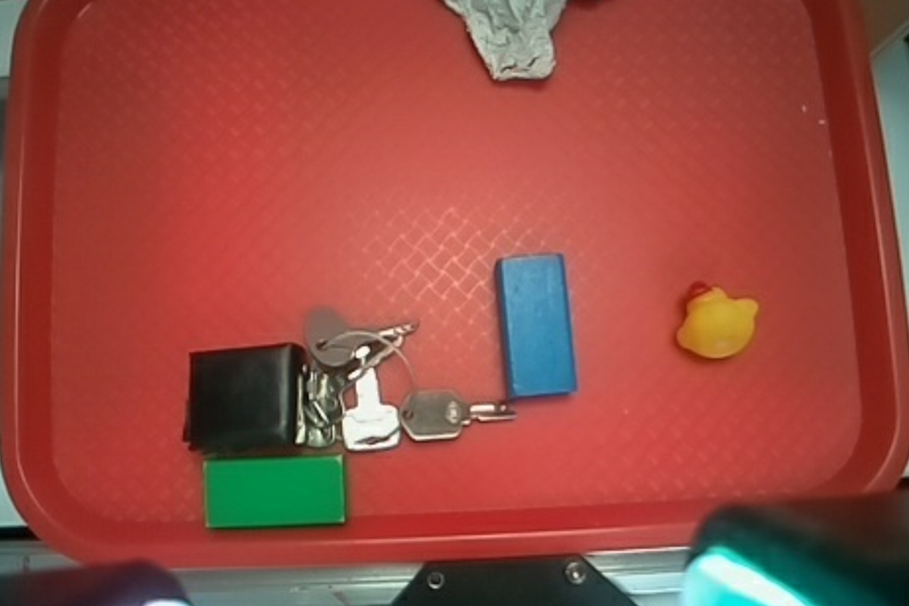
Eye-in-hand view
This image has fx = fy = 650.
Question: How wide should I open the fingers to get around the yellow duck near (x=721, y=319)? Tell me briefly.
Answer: 3.1 cm or so.

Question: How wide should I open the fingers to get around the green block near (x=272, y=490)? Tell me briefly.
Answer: 3.0 cm or so.

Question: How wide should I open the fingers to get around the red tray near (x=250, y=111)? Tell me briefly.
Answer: 25.9 cm or so.

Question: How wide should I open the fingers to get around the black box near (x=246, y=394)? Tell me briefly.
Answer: 5.0 cm or so.

